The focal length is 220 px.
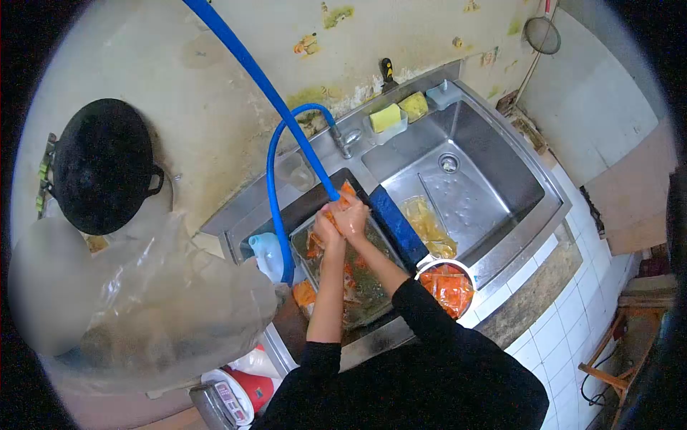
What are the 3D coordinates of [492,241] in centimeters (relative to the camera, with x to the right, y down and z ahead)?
(64.7, 8.4, 82.6)

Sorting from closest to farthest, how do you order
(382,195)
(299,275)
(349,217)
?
(349,217)
(382,195)
(299,275)

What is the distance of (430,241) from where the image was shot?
0.876 metres

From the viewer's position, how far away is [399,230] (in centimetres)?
62.7

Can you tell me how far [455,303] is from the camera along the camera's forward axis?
46.6 cm

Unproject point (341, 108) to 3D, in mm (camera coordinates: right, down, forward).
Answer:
(-20, -352, 615)

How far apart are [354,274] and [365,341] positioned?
0.865 feet

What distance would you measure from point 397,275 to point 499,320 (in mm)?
1259

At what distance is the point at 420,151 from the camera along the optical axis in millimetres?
1015

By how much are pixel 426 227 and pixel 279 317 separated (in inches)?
26.51

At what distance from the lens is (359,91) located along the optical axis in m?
0.585

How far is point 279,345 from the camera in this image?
63.1cm

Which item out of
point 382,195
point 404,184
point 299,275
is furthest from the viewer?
point 404,184

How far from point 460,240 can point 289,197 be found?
0.705 m

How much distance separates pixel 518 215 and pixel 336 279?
89.7 centimetres

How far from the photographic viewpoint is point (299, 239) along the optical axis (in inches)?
33.84

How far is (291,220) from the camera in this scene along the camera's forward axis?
84.6cm

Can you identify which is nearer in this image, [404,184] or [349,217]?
[349,217]

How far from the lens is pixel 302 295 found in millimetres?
914

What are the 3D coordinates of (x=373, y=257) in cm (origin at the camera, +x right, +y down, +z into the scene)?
(5.6, 7.3, 46.3)

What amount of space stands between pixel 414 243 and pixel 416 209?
1.166 ft

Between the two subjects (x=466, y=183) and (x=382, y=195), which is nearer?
(x=382, y=195)
